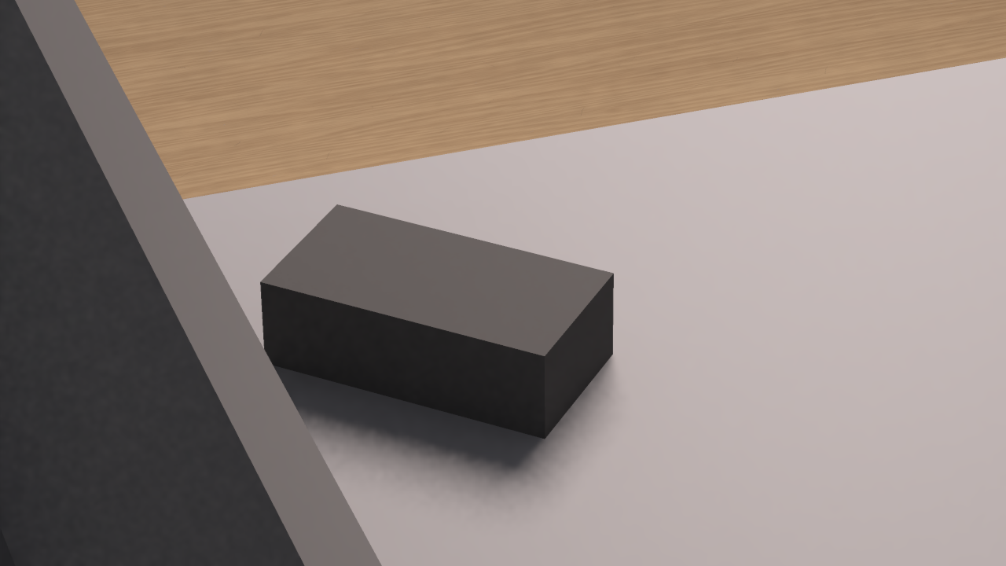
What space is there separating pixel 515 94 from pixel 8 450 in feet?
6.88

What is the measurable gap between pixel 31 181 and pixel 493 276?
19.6 centimetres

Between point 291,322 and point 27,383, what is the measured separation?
5.26 inches

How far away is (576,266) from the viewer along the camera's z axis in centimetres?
76.5

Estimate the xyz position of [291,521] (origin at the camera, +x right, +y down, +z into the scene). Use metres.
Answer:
(-0.028, 0.031, 0.440)

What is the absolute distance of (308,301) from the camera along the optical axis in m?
0.76

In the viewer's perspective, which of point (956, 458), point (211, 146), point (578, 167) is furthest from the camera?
point (211, 146)

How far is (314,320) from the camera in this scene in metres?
0.76

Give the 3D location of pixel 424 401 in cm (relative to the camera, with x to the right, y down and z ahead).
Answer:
(-1.8, 2.7, 75.7)

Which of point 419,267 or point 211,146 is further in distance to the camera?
point 211,146

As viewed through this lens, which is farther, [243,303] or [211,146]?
[211,146]

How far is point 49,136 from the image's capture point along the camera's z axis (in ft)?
1.83

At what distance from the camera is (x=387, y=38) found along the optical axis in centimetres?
284.8

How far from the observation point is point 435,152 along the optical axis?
8.821 feet

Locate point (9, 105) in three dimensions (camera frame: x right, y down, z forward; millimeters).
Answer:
(-87, -31, 591)

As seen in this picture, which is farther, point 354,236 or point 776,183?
point 776,183

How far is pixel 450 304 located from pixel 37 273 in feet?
0.56

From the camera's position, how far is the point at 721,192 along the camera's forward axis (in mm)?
835

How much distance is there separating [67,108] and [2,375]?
0.14 metres

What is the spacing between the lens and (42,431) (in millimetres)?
631

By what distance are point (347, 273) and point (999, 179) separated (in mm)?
178

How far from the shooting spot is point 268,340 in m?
0.77

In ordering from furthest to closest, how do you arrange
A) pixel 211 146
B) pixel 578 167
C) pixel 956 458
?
pixel 211 146, pixel 578 167, pixel 956 458
